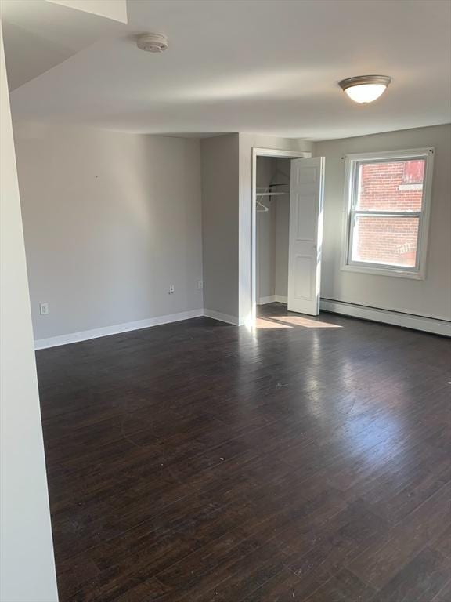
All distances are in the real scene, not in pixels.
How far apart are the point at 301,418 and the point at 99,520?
162 cm

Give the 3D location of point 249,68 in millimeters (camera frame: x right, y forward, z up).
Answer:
(142, 2650, 1377)

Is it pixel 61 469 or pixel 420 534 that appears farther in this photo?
pixel 61 469

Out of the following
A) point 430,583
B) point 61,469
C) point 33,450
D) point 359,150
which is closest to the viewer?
point 33,450

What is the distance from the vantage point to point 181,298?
6.09 meters

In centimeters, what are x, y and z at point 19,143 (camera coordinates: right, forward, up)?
(-207, 449, 158)

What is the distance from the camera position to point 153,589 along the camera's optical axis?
6.11ft

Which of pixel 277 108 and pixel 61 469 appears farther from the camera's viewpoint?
pixel 277 108

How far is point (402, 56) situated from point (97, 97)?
2.16 metres

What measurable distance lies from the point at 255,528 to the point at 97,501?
2.85 feet

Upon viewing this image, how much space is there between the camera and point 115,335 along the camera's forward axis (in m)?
5.41

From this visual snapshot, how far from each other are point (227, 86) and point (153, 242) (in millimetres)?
2888

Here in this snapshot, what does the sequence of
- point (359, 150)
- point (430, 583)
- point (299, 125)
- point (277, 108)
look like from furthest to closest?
point (359, 150) > point (299, 125) > point (277, 108) > point (430, 583)

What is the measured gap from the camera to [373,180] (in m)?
5.80

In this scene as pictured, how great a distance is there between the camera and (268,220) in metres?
6.93

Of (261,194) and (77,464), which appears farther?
(261,194)

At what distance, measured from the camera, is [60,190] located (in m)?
4.82

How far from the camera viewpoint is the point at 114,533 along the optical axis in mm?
2184

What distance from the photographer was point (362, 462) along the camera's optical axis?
275cm

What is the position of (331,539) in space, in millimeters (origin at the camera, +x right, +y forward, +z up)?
(505, 2127, -1135)

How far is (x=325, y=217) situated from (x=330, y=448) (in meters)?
4.16

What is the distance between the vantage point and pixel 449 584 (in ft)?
6.14

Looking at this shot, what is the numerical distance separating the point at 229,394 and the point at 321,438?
0.94 m
